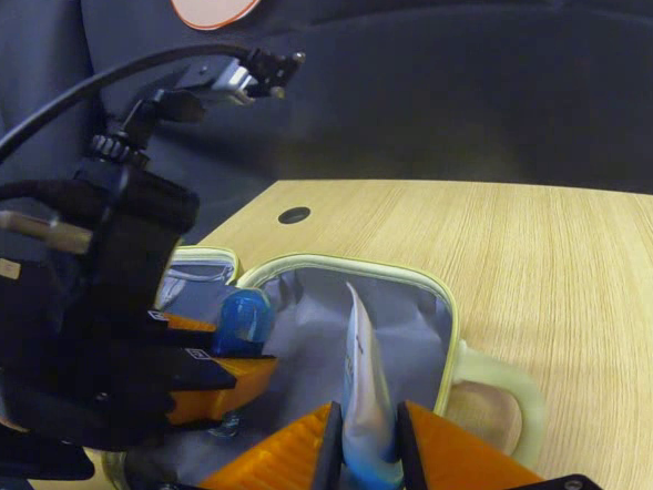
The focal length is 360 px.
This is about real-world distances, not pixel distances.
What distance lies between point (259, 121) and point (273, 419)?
509mm

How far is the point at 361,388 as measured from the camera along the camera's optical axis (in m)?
0.123

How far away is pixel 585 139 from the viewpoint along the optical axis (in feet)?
1.180

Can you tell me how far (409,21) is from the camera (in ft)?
1.137

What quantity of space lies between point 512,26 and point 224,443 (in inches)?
21.67

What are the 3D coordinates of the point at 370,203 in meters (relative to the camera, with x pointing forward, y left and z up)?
(0.547, -0.068, 0.073)

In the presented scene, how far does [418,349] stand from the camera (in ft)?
0.893

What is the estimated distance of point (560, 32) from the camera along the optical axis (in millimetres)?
269

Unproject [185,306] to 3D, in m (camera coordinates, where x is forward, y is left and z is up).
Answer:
(0.358, 0.152, -0.073)

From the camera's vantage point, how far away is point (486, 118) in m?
0.410

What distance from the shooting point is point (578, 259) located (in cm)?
32.6

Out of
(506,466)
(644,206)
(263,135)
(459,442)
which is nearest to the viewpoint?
(506,466)

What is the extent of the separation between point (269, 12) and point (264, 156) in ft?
0.978

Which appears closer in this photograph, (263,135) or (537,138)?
(537,138)

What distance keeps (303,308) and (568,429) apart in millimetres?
273

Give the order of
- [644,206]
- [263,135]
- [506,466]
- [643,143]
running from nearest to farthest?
[506,466] → [643,143] → [644,206] → [263,135]

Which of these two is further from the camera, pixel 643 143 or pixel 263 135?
pixel 263 135

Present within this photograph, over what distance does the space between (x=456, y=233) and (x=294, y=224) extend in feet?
0.801

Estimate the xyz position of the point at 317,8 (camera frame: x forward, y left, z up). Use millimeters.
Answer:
(375, 22, 353)

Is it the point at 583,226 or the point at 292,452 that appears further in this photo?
the point at 583,226

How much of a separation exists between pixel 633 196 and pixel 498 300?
33.5 cm

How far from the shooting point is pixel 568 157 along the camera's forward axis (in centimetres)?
39.7

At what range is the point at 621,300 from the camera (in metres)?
0.259
